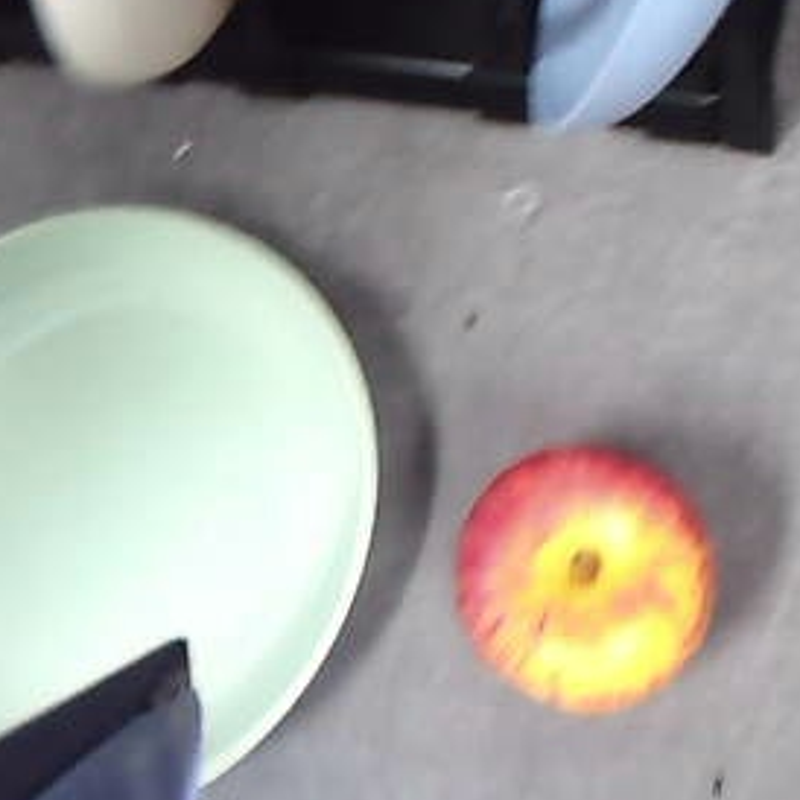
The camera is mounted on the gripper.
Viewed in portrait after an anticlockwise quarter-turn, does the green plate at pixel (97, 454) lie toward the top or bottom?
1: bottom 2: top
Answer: 1
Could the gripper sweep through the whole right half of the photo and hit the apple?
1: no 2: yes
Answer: 2
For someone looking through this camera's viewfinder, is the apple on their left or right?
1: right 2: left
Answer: 1
